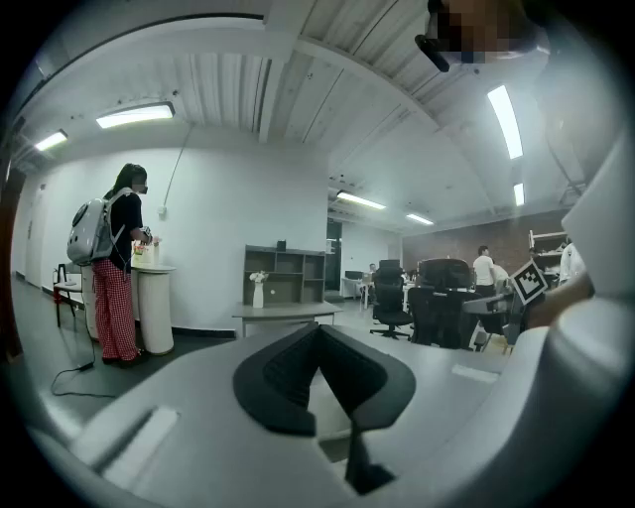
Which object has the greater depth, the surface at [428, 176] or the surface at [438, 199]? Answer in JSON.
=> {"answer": "surface at [438, 199]"}
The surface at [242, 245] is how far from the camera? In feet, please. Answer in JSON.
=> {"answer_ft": 5.2}
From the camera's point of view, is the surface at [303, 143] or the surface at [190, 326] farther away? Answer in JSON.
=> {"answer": "surface at [303, 143]"}
